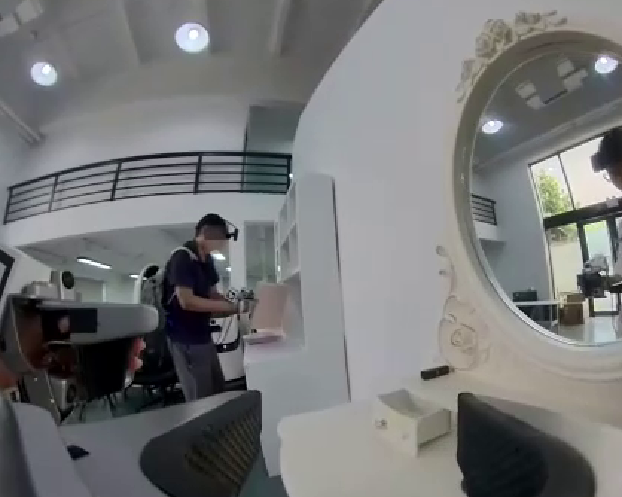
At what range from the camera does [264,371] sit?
116.7 centimetres

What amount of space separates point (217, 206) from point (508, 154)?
11.913 ft

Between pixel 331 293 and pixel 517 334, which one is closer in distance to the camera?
pixel 517 334

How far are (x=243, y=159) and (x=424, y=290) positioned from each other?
380.1 centimetres

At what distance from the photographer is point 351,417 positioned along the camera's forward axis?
17.79 inches

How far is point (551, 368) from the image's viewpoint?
8.05 inches

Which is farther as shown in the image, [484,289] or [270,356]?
[270,356]

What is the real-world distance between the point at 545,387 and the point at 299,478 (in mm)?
466

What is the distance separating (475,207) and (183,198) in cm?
385.0

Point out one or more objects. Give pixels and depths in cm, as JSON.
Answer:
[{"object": "drawer box", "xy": [411, 418], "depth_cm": 30.1}]

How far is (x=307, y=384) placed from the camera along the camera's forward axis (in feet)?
3.92

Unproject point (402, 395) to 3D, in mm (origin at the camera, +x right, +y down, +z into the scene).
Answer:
(211, 349, 436)

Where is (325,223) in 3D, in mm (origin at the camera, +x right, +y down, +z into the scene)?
(88, -158, 1452)

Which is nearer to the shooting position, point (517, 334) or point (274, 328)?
point (517, 334)

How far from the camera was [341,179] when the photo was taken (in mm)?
1355

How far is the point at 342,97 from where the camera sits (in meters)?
1.35

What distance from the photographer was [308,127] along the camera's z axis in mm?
2406

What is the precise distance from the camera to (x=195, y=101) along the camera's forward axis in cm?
373.4
